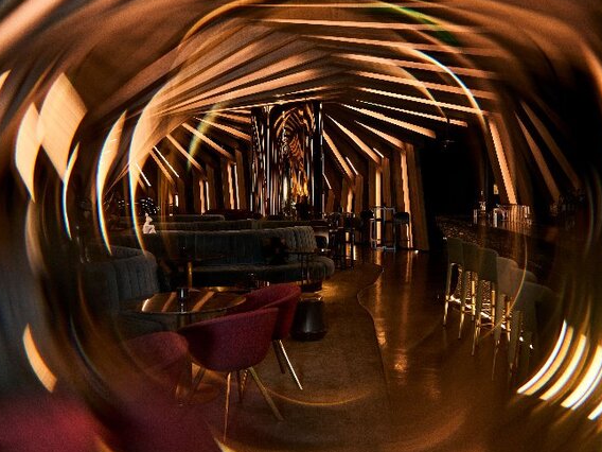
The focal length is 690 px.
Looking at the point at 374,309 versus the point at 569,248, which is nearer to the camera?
the point at 569,248

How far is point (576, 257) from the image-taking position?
5186 millimetres

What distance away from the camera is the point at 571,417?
14.1 feet

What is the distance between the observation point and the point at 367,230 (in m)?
16.2

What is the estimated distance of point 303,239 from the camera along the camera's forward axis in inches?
394

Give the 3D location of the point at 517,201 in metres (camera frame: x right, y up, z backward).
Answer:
(3.35, 0.38, -10.56)

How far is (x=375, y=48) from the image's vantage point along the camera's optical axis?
28.9 ft

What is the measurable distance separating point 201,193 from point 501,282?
18.8 meters

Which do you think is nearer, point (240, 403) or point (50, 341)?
point (240, 403)

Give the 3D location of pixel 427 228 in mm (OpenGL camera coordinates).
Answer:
(2695, -56, -14613)

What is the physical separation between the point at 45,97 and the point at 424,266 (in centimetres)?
669

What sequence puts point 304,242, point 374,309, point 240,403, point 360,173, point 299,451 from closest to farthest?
1. point 299,451
2. point 240,403
3. point 374,309
4. point 304,242
5. point 360,173

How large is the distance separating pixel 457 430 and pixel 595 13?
3.13m

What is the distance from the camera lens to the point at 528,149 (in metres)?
9.21

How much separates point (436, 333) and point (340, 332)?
88 cm

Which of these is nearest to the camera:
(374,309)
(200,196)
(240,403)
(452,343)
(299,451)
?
(299,451)

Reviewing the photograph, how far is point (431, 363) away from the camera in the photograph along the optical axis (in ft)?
17.4

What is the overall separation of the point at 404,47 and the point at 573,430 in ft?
18.0

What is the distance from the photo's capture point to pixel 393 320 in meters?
6.96

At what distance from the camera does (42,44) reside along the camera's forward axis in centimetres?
535

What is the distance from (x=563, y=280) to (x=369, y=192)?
1175cm

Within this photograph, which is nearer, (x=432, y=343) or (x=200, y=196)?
(x=432, y=343)

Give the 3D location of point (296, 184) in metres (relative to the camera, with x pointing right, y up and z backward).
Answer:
(-0.09, 0.82, -13.61)
